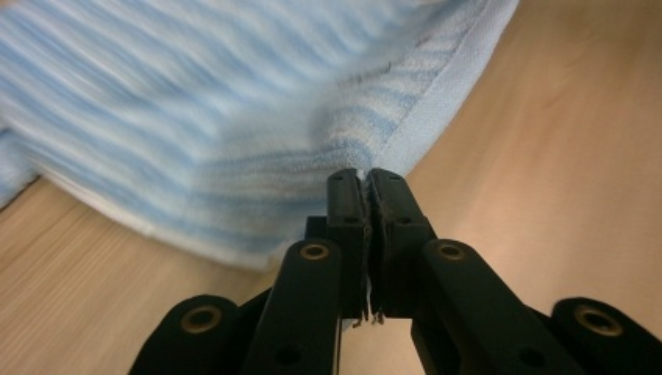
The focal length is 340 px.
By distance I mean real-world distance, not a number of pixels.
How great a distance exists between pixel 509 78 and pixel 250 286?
239 millimetres

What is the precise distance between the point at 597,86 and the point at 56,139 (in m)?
0.37

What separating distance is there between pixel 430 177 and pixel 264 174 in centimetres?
10.7

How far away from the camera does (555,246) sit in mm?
211

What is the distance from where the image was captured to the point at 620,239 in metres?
0.21

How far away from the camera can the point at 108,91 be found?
0.671 ft

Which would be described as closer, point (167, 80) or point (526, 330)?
point (526, 330)

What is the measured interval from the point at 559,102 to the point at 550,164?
56mm

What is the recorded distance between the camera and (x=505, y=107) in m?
0.25

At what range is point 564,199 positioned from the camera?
223 mm

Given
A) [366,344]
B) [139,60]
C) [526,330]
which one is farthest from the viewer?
[139,60]

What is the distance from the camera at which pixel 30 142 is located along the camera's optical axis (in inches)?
7.53

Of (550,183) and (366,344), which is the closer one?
(366,344)

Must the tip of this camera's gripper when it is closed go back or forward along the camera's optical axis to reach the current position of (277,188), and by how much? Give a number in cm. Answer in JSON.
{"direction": "forward", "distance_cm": 8.2}

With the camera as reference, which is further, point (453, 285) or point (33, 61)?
point (33, 61)

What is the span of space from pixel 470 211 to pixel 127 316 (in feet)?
0.69

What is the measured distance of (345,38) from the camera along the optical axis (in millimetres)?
249

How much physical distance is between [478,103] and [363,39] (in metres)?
0.10

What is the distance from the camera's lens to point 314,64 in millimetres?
238

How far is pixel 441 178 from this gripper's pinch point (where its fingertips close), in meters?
0.13

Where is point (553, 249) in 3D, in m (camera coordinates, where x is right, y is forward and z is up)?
(0.139, 0.210, -0.038)

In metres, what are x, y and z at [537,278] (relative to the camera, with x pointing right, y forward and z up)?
(0.124, 0.203, -0.055)

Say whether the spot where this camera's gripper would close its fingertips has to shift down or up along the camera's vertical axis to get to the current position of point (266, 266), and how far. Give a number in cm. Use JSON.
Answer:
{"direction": "down", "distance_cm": 3.7}

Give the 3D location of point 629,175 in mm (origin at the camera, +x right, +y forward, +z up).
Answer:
(206, 232, 8)

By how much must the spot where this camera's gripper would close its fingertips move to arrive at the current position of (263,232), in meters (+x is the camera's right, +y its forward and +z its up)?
(-0.048, 0.078, -0.018)

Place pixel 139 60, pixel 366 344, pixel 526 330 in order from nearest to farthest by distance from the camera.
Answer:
pixel 526 330, pixel 366 344, pixel 139 60

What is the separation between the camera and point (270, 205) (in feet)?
0.64
